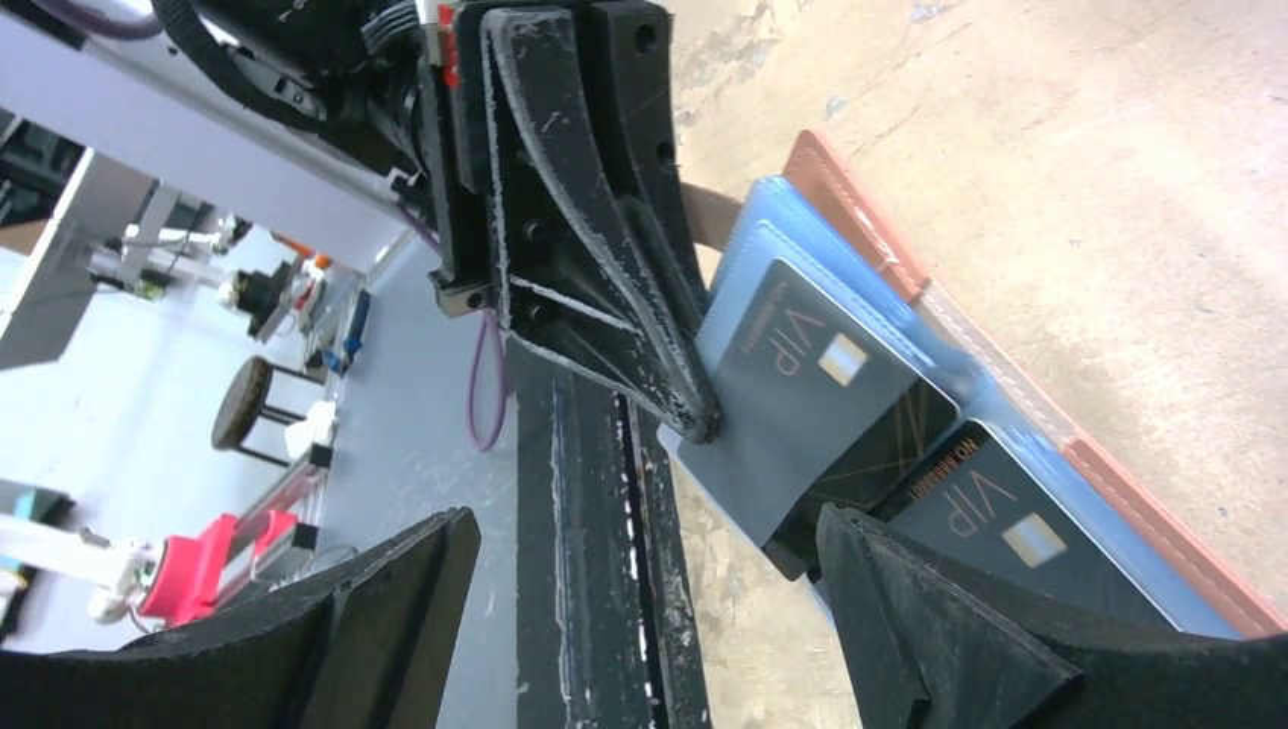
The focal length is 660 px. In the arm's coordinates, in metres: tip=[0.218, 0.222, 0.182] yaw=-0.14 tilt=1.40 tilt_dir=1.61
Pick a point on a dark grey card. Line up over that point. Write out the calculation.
Dark grey card: at (811, 378)
Where the gripper would land: (966, 642)
Error right in the picture ≈ 0.034 m, after correcting for the viewing angle (in raw pixels, the point is left of the landing spot)
Error up in the picture ≈ 0.035 m
Picture right, in the arm's axes = (cos(yaw), sin(yaw)) = (cos(-0.14), sin(-0.14)) = (0.990, -0.140)
Picture up, in the arm's axes = (-sin(yaw), cos(yaw)) = (0.140, 0.990)
Move = error right × picture right + error up × picture up = 0.034 × (0.990, -0.140) + 0.035 × (0.140, 0.990) = (0.039, 0.030) m
Goal = tip + move = (0.218, 0.222) + (0.039, 0.030) = (0.257, 0.252) m
Length of the move = √(0.039² + 0.030²) = 0.049 m
Lined up before moving (within 0.02 m)? 0.049 ≥ 0.02, so no
